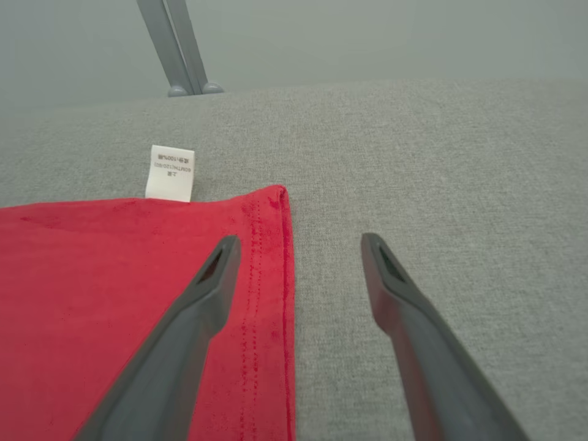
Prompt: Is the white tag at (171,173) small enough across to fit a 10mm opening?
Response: nope

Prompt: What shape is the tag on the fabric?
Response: The tag is roughly rectangular.

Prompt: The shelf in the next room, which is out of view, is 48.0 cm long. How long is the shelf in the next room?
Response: 48.0 cm

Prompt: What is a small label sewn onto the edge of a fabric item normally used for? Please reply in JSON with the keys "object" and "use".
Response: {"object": "fabric label", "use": "giving information such as the material or care instructions"}

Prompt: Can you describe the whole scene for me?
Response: A piece of red fabric with a white tag at its top edge lies on a grey, textured surface. Two dark gripper fingers reach in from the bottom of the view, one of them over the fabric. Behind the surface is a plain grey-green background with part of a metallic-looking frame at the upper left.

